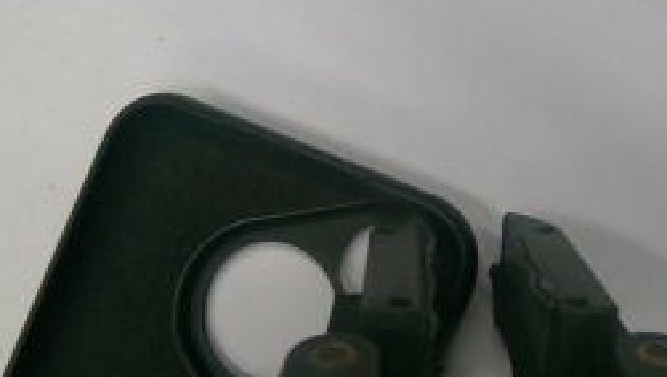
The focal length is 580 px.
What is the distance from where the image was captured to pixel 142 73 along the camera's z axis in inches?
5.44

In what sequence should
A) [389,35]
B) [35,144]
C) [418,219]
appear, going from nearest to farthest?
[418,219] < [389,35] < [35,144]

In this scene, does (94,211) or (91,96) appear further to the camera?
(91,96)

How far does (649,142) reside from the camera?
10.5 centimetres

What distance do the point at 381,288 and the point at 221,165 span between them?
0.04m

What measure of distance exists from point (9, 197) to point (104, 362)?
57 mm

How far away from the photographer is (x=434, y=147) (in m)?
0.12

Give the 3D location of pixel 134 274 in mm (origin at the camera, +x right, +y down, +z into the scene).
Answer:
(-35, 16, 107)

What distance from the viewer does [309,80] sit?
126 mm

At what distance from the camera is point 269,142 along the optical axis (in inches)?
4.05

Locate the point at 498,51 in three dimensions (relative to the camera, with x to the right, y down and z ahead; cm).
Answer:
(3.4, -2.8, 11.6)

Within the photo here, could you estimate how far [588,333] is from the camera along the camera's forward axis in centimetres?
6.6

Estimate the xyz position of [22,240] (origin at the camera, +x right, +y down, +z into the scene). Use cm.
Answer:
(-7.0, 1.2, 14.0)

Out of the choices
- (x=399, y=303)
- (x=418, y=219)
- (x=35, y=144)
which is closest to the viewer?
(x=399, y=303)

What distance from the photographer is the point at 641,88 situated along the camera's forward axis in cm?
10.7

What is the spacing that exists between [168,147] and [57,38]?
59mm

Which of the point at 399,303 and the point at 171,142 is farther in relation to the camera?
the point at 171,142

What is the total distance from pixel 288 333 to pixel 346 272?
0.01 metres

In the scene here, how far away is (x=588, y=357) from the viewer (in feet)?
0.22

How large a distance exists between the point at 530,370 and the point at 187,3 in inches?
4.28

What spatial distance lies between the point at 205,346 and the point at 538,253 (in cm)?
5.9

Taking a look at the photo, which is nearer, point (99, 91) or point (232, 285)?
point (232, 285)

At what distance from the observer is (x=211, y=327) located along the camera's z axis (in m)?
0.10
